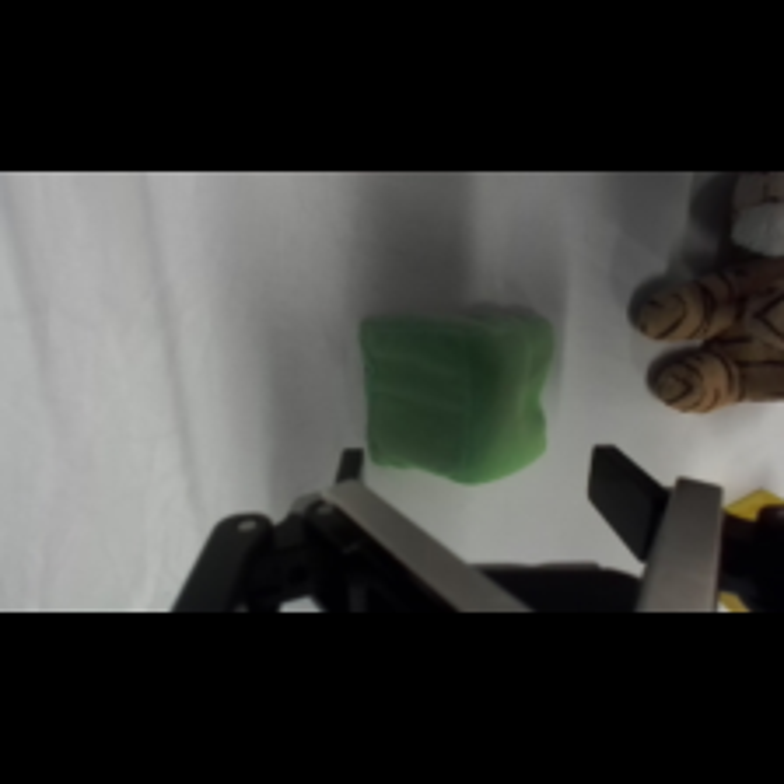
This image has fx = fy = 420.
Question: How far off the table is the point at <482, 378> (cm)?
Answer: 4.6 cm

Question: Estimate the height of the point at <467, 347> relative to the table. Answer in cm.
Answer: 4.1 cm

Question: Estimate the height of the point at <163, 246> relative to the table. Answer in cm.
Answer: 0.0 cm

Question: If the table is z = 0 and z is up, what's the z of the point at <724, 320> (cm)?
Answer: 2.1 cm

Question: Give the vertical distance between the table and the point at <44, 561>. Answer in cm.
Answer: 0.0 cm

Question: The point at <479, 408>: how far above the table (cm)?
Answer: 4.6 cm

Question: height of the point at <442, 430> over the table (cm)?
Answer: 3.6 cm

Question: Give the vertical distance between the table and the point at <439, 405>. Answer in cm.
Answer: 3.5 cm

